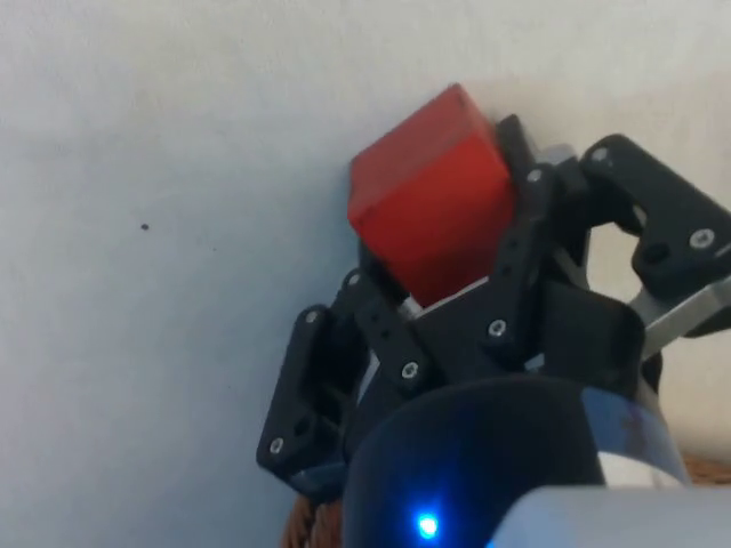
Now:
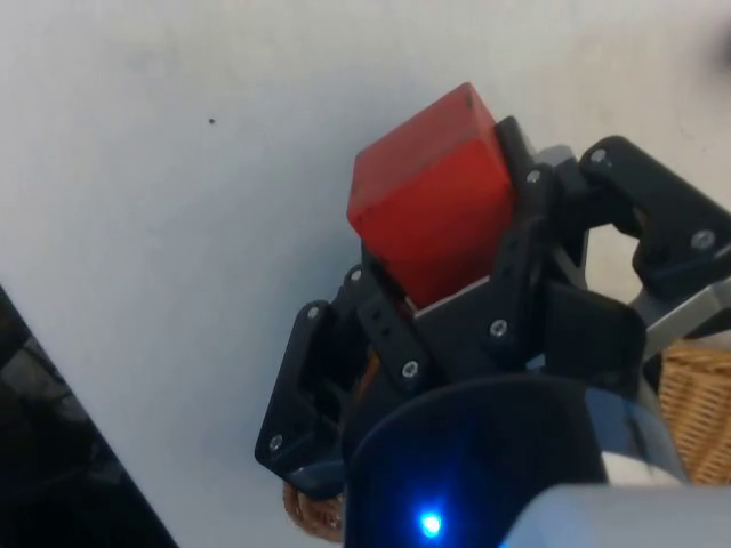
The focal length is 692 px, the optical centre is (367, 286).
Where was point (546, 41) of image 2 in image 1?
[569, 135]
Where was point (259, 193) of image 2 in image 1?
[209, 310]
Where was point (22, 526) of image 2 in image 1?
out of view
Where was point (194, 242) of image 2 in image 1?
[126, 368]
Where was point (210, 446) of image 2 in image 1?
out of view
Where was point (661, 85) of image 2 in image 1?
[705, 183]
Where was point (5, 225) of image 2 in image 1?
out of view
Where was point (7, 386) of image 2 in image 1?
out of view
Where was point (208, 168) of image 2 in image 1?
[142, 283]
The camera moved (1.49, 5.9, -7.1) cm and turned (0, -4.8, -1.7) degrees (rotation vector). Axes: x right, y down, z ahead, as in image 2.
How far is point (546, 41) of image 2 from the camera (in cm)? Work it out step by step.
Same point in image 1: (569, 135)
Lens distortion: small
Without the rotation = (569, 135) rotated by (0, 4.8, 1.7) degrees = (638, 138)
Shift in y = 138 - 41 = 97 px
Pixels from centre = 138 - 286 = -148 px
Depth = (focal length * move down - pixels from centre * move ahead) / shift = (692 * 5.9 - (-148) * (-7.1)) / 97 = (4082.8 - 1050.8) / 97 = 3032 / 97 = 31.3 cm
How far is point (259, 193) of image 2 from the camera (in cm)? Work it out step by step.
Same point in image 1: (209, 310)
Lens distortion: small
Without the rotation = (209, 310) rotated by (0, 4.8, 1.7) degrees = (268, 306)
Shift in y = 306 - 193 = 113 px
Pixels from centre = 306 - 286 = 20 px
Depth = (focal length * move down - pixels from centre * move ahead) / shift = (692 * 5.9 - 20 * (-7.1)) / 113 = (4082.8 - (-142)) / 113 = 4224.8 / 113 = 37.4 cm
